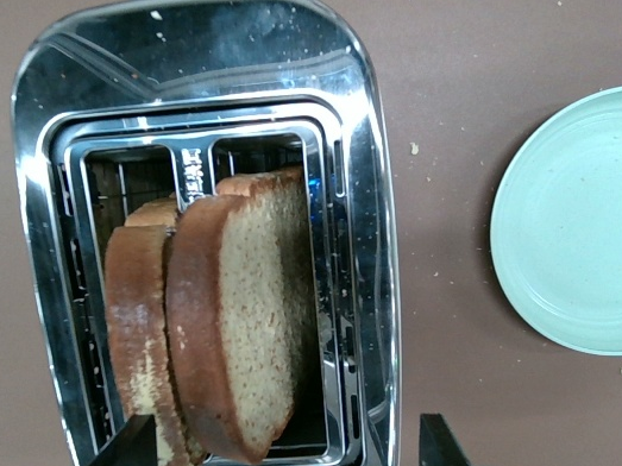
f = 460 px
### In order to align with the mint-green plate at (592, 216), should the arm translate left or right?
right

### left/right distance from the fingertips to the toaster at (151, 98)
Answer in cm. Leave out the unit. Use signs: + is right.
-5.3

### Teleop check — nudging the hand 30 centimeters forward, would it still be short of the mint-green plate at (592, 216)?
no

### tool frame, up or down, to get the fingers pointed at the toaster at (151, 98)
up

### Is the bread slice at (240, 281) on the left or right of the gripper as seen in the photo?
left

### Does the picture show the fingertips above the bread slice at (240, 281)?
no

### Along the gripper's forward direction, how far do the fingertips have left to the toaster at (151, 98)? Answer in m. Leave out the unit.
0.021

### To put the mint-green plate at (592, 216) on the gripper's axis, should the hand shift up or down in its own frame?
up

